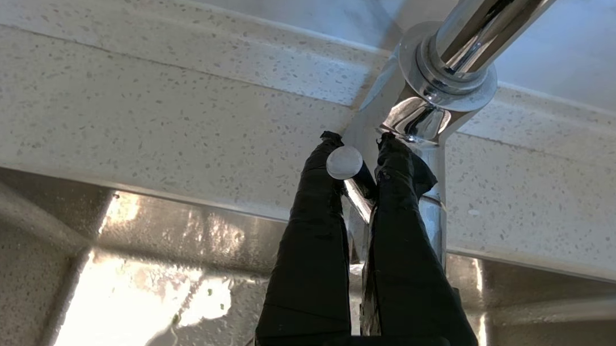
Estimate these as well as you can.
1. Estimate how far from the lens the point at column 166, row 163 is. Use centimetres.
22.4
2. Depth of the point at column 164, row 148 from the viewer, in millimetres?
227
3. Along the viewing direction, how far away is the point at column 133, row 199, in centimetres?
23.0
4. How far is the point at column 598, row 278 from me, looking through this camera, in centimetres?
24.9
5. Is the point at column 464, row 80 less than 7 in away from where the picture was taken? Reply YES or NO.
YES.
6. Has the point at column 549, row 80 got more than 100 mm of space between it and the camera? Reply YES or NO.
YES.
